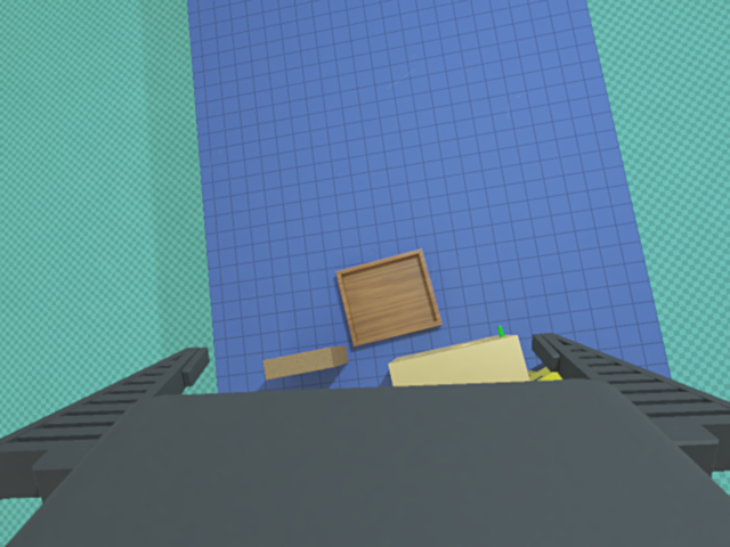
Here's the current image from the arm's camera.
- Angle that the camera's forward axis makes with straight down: 11 degrees
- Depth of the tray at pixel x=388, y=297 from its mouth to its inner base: 1.1 centimeters
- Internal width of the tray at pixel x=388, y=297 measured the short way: 8.0 centimeters
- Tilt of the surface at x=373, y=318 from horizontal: 0 degrees
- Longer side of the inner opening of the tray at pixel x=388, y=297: 9.4 centimeters
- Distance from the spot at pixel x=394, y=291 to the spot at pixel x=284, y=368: 15.8 centimeters
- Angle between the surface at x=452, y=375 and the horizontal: 0 degrees
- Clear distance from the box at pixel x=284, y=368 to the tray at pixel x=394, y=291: 1.1 centimeters
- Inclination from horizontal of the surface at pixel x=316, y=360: 0 degrees
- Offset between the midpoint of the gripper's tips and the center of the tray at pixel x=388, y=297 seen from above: 5.4 centimeters
